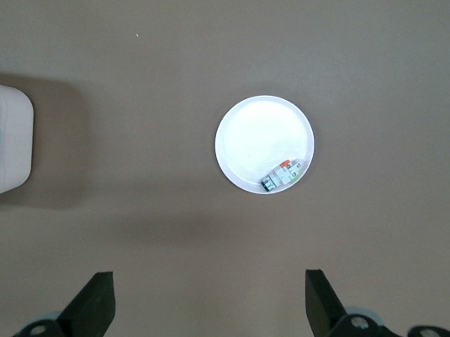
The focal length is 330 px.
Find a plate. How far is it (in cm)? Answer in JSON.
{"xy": [264, 132], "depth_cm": 62.6}
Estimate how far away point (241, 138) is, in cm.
62.8
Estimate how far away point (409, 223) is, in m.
0.635
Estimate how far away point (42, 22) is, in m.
0.623
